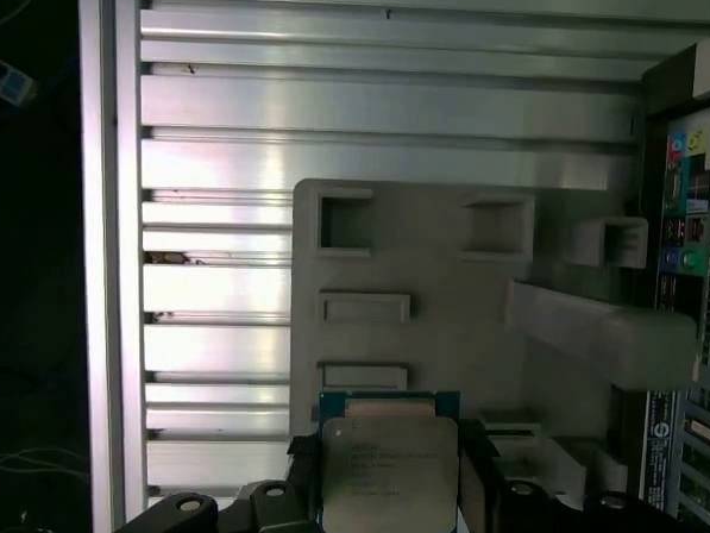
Which one is closer up, the point at <120, 403> or the point at <77, 471>? The point at <120, 403>
Is the distance from the camera to the point at <19, 457> smaller than the distance from the camera to the point at <642, 169>? Answer yes or no. No
Of the point at <536, 332> and the point at <77, 308>, is the latter farther from the camera? Answer yes or no. Yes
Depth estimate for the point at <95, 311>, please. Measure in centimetres. Approx. 30.4 cm
